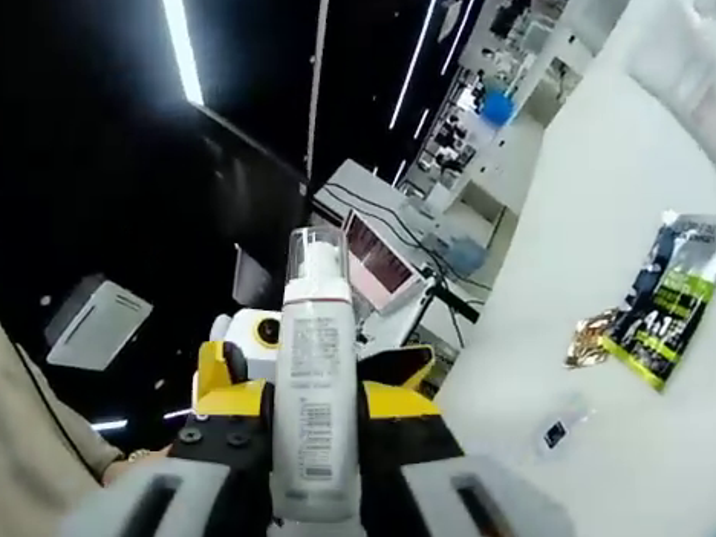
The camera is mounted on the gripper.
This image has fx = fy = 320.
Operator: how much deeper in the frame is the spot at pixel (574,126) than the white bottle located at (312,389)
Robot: 57.4cm.
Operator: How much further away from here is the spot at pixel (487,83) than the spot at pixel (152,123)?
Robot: 269.3cm.
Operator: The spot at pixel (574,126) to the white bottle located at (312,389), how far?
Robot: 94.0cm.
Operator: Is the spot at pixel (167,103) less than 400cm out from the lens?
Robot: Yes.
